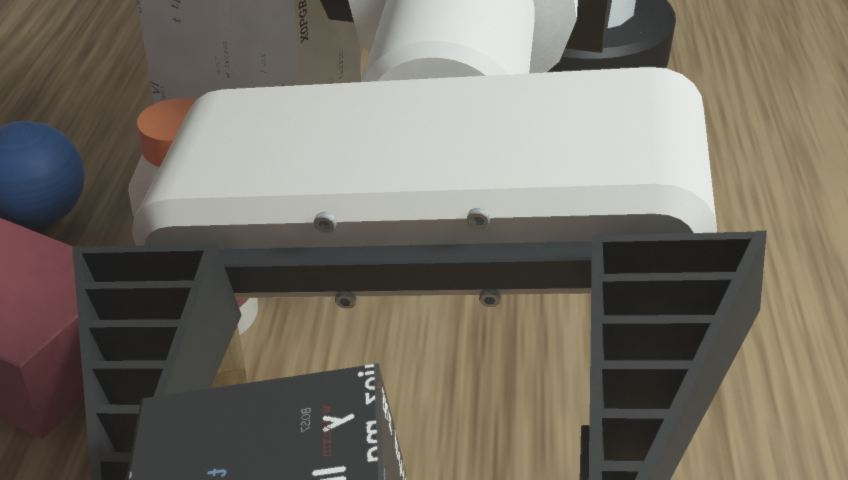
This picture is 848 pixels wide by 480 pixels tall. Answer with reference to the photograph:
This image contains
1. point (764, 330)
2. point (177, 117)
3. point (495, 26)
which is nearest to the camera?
point (495, 26)

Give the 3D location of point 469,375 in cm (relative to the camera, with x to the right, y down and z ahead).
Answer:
(1.9, 5.6, 44.6)

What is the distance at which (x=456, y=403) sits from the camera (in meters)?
0.434

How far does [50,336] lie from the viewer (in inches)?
15.80

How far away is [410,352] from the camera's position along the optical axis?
17.94 inches

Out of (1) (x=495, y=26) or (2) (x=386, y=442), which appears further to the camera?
(1) (x=495, y=26)

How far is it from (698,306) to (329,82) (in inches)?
9.94

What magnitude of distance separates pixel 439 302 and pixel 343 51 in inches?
4.77

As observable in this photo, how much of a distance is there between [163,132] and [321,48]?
70 mm

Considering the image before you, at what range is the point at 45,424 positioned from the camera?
0.413m

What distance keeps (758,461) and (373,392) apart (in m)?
0.271

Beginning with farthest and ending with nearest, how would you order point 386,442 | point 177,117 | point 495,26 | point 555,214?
point 177,117 → point 495,26 → point 555,214 → point 386,442

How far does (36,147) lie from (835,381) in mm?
365

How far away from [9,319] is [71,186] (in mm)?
106

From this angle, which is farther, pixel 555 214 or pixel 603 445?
pixel 555 214

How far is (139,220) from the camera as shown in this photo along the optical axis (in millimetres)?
248

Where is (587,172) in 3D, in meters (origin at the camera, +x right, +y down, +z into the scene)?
(0.035, -0.014, 0.229)

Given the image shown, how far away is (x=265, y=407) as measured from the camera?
188 mm

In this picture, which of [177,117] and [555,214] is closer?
[555,214]

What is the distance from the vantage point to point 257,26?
41.8 centimetres

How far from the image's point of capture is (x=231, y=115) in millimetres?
266

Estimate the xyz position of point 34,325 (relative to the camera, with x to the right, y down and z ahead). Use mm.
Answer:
(-148, 32, 406)

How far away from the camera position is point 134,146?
0.572 metres
